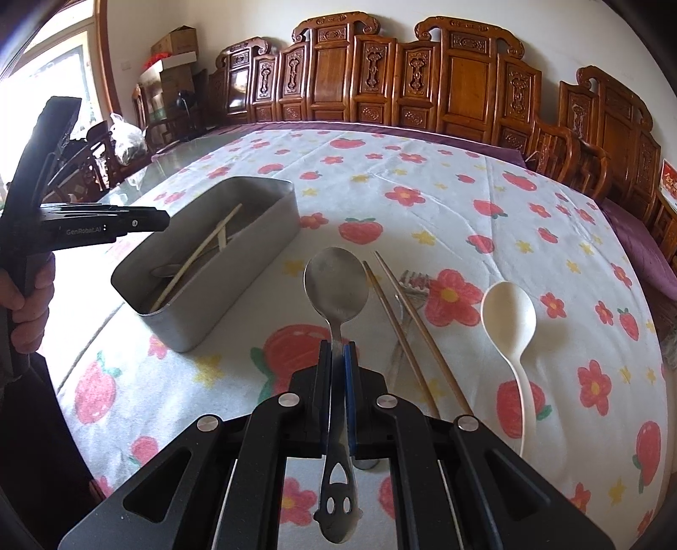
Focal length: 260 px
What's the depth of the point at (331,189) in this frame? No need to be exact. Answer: 37cm.
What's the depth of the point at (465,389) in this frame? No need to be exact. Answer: 16cm.
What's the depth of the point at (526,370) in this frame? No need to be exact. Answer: 16cm.
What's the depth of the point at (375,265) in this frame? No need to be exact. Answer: 25cm.
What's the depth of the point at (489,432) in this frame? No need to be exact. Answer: 6cm.
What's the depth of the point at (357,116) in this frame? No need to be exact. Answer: 113cm.
